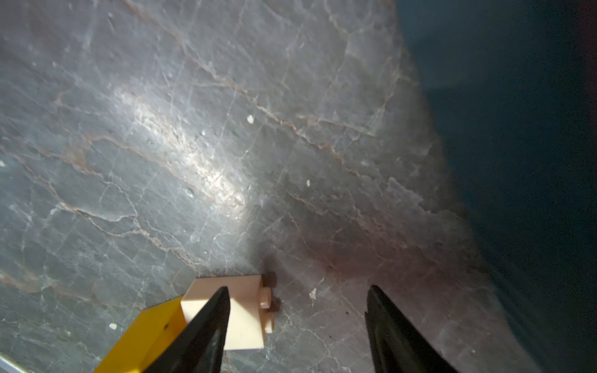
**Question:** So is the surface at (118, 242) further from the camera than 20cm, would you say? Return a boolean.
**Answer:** False

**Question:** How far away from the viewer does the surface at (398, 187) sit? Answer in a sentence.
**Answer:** The range from the camera to the surface at (398, 187) is 10.1cm.

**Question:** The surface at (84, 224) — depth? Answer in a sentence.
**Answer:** Along the camera's viewing axis, the surface at (84, 224) is 11.1cm out.

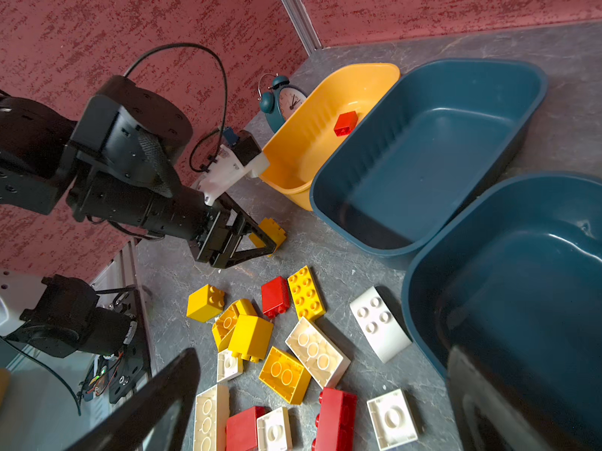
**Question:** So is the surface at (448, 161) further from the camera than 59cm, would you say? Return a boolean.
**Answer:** False

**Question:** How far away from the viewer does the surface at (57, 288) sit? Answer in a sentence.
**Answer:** The range from the camera to the surface at (57, 288) is 38.2cm.

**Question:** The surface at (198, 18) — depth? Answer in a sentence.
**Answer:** Along the camera's viewing axis, the surface at (198, 18) is 60.8cm out.

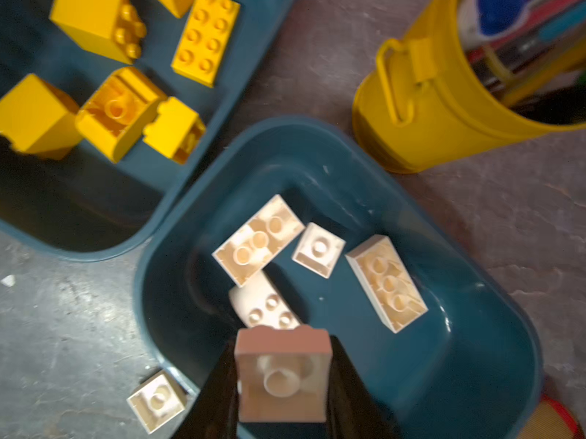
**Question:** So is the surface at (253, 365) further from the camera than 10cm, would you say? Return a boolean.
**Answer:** False

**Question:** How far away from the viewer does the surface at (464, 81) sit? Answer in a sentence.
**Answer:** The range from the camera to the surface at (464, 81) is 11.0cm.

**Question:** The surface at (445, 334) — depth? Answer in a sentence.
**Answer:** Along the camera's viewing axis, the surface at (445, 334) is 22.6cm out.

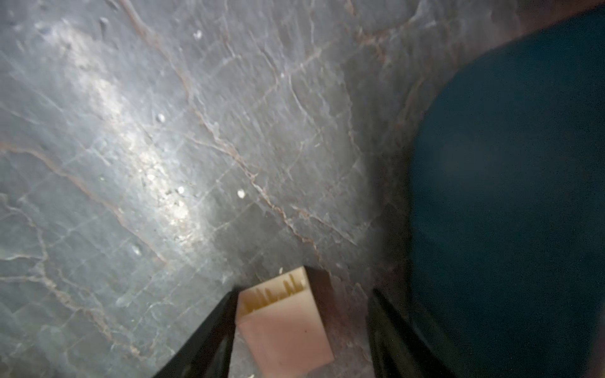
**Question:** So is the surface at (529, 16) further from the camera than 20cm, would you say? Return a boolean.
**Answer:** False

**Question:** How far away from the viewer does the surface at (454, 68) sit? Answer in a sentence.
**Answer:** The range from the camera to the surface at (454, 68) is 8.6cm.

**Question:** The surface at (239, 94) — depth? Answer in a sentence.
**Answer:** Along the camera's viewing axis, the surface at (239, 94) is 7.7cm out.

